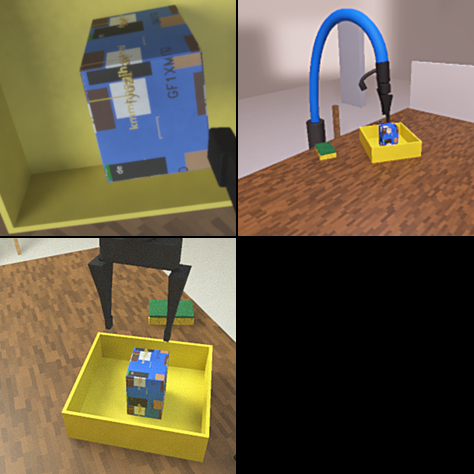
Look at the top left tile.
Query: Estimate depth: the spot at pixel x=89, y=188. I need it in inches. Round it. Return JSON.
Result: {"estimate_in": 11}
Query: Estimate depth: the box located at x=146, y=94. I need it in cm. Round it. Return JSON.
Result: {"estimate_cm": 16}
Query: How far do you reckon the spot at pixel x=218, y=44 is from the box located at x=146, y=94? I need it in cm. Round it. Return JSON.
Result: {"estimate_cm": 10}
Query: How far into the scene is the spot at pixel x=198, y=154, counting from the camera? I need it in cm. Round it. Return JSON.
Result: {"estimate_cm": 18}
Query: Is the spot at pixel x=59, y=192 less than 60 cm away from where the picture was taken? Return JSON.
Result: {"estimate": true}
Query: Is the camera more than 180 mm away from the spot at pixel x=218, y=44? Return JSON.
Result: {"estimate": true}
